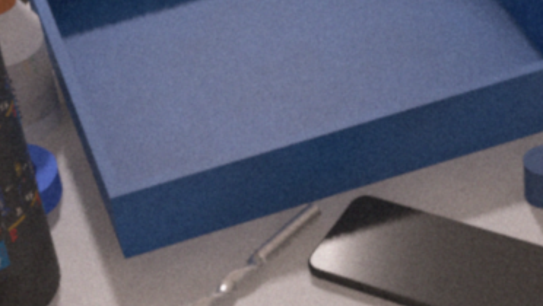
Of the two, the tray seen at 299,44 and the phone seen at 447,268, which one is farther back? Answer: the tray
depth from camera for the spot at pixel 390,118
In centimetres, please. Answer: 103.0 centimetres
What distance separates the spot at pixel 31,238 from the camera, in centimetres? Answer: 97.6 centimetres
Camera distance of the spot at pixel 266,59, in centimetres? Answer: 116.2 centimetres
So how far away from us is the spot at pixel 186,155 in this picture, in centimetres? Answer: 109.5 centimetres
